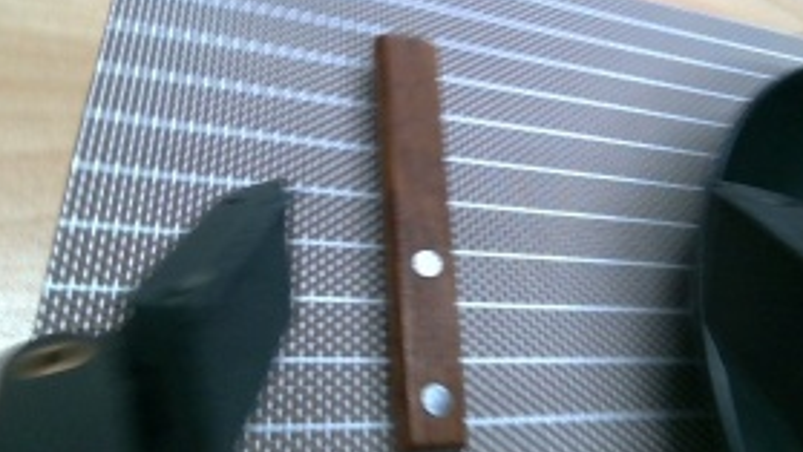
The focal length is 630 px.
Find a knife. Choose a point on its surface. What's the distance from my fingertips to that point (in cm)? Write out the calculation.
Where the fingertips would meet: pixel (500, 223), depth ≈ 11.2 cm
Knife: pixel (424, 318), depth ≈ 12.6 cm
Forward = object depth - fingertip depth = 12.6 - 11.2 = 1.4 cm
Right of the fingertips ≈ -1.4 cm
Down from the fingertips ≈ 2.0 cm
Distance = sqrt(forward^2 + right^2 + down^2) = sqrt(1.4^2 + (-1.4)^2 + 2.0^2) = 2.8 cm
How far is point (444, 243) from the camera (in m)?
0.14
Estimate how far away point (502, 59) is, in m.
0.18
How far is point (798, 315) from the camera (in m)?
0.08
